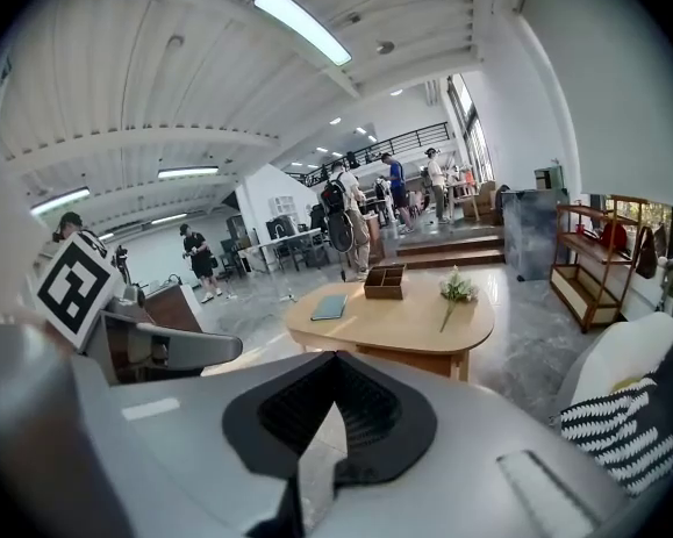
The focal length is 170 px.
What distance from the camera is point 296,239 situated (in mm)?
3892

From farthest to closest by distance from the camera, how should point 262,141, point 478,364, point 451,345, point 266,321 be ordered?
1. point 262,141
2. point 266,321
3. point 478,364
4. point 451,345

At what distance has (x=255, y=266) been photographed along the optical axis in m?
4.423

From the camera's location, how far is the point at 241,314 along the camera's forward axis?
7.367ft

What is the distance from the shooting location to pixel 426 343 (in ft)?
1.598

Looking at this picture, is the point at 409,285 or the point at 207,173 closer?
the point at 409,285

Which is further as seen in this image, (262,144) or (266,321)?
(262,144)

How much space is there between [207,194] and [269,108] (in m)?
3.475

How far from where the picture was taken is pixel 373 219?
274.0cm

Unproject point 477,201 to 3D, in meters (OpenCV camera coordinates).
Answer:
(2.711, -1.284, 2.699)

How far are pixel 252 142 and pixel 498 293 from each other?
403.8 cm

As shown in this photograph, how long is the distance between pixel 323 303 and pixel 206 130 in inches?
121.74

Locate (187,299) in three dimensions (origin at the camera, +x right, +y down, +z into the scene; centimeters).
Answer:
(-268.9, 56.4, 259.7)

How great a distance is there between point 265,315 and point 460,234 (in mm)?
2911

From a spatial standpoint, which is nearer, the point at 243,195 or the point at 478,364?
the point at 478,364

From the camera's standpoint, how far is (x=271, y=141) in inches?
112.97

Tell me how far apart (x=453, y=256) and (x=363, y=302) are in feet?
5.801

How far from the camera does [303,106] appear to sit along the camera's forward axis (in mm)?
2190

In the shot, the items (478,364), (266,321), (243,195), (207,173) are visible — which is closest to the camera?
(478,364)

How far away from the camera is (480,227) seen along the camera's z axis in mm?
2157

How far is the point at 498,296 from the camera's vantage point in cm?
112.7

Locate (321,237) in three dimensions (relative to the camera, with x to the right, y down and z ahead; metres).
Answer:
(-0.323, -0.671, 3.687)

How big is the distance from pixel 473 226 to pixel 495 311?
193.9 cm
